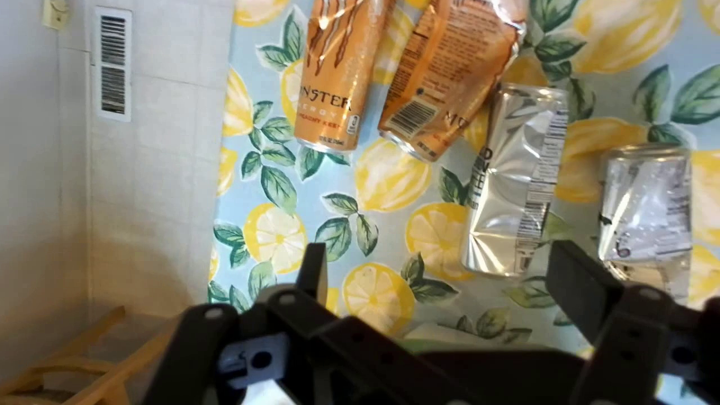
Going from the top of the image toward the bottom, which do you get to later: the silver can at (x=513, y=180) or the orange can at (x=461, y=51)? the silver can
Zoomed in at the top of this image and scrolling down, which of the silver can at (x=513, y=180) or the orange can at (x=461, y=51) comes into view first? the orange can
